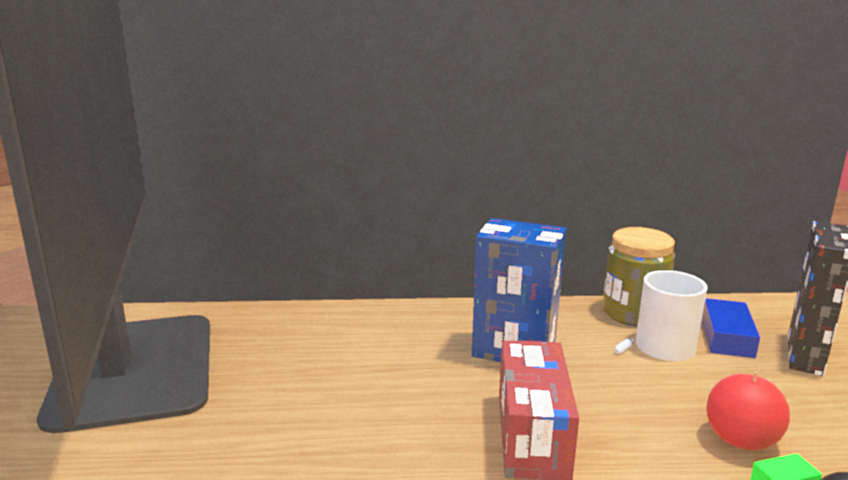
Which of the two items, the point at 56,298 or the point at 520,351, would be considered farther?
the point at 520,351

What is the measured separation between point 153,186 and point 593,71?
0.762 metres

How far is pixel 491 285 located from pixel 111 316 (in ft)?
1.392

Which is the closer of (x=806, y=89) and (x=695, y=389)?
(x=695, y=389)

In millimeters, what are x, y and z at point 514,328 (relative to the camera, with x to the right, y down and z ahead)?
(106, 104, 822)

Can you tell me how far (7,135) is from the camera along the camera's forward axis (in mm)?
442

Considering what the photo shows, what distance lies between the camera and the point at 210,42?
1.103 metres

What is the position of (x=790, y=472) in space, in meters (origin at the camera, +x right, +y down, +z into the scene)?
(0.332, 0.211, 0.633)

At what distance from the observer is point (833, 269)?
780 mm

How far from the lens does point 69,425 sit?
1.714 feet

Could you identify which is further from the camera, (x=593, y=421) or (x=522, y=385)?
(x=593, y=421)

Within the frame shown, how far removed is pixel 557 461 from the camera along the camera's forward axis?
25.35 inches

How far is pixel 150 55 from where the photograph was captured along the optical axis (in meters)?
1.105

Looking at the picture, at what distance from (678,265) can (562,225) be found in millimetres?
239

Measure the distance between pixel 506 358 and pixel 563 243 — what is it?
0.177 meters

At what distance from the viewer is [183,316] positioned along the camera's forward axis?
3.038ft

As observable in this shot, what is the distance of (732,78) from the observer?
1171 millimetres
